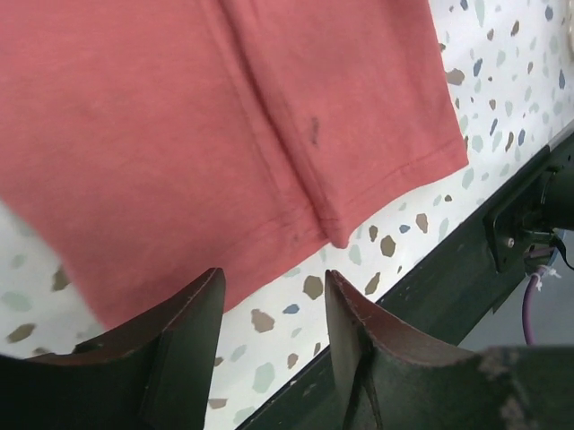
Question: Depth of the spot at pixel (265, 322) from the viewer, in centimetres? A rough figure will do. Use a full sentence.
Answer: From the lens, the spot at pixel (265, 322) is about 22 centimetres away.

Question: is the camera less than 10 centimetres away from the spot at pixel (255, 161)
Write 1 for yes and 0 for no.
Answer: 0

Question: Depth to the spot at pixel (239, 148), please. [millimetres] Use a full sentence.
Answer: Measured from the camera, the spot at pixel (239, 148) is 183 millimetres away.

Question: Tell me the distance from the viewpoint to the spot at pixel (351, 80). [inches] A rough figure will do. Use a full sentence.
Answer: In this image, the depth of the spot at pixel (351, 80) is roughly 8 inches.

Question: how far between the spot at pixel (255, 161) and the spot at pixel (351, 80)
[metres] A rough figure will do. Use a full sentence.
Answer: Measured in 3D, the distance from the spot at pixel (255, 161) to the spot at pixel (351, 80) is 0.08 metres.

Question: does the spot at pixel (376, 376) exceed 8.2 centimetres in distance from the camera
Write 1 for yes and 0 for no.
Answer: 0

